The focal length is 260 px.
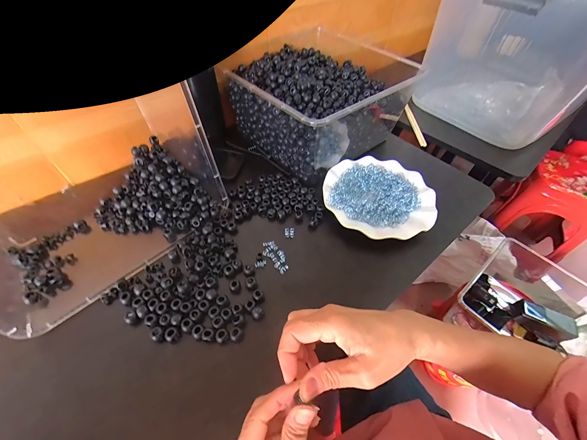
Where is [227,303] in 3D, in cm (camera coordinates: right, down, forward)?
(-8.7, 11.1, 33.9)

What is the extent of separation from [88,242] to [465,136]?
31.36 inches

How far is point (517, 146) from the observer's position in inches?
21.24

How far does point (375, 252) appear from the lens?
1.379 feet

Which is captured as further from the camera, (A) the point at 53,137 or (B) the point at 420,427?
(A) the point at 53,137

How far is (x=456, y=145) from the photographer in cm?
64.3

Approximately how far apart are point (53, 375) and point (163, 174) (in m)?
0.292

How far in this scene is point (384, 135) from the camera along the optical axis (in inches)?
21.88

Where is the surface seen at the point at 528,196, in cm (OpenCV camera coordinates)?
(92.3, -9.2, 100.6)

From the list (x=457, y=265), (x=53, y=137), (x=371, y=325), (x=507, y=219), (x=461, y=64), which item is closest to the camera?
(x=371, y=325)

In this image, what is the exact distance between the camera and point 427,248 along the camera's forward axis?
1.297ft

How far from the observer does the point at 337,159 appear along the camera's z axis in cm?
48.0

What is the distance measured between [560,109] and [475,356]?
540 millimetres

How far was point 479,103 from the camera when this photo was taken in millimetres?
572

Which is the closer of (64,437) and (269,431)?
(269,431)

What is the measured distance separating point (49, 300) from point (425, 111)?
0.826 m

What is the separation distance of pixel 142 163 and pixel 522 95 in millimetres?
763

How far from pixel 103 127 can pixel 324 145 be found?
15.36 inches

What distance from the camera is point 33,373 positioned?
0.961 ft

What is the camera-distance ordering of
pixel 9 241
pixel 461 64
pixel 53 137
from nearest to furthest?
pixel 9 241 < pixel 53 137 < pixel 461 64

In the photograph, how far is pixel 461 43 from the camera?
32.21 inches

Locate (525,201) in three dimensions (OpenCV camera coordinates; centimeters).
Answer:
(93.8, -7.3, 103.7)

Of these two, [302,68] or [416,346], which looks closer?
[416,346]
